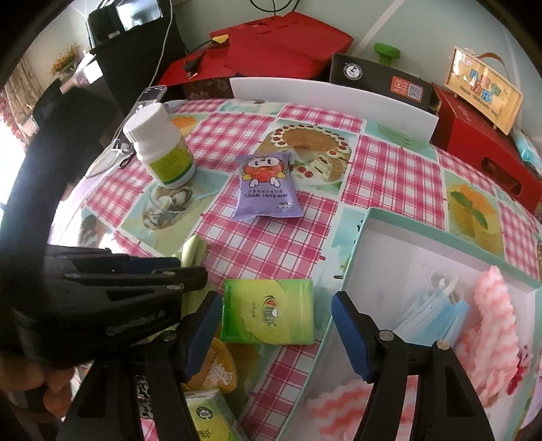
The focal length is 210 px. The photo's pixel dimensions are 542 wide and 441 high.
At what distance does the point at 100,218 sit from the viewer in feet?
0.75

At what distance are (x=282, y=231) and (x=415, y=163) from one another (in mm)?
196

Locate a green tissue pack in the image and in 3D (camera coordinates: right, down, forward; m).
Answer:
(269, 315), at (-0.003, 0.050, 0.130)

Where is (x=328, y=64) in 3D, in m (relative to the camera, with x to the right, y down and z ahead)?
(0.093, -0.302, 0.258)

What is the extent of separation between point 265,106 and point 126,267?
0.31 meters

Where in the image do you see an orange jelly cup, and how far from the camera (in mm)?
(217,369), 121 mm

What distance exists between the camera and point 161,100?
0.48 metres

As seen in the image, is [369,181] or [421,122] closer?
[369,181]

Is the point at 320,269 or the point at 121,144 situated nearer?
the point at 320,269

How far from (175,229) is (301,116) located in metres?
0.23

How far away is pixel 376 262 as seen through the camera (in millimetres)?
159

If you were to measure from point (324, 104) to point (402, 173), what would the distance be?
197mm

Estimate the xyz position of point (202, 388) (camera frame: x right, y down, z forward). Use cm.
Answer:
(-5.2, 10.8, 11.6)

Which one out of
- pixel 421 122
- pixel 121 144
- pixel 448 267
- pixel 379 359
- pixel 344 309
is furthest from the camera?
pixel 121 144

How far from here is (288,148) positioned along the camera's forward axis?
9.42 inches

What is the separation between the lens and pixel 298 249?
17.7cm

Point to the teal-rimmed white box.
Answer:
(366, 223)

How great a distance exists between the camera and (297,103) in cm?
32.4

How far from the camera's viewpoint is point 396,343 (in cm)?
6.4

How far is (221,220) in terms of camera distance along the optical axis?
0.659 feet
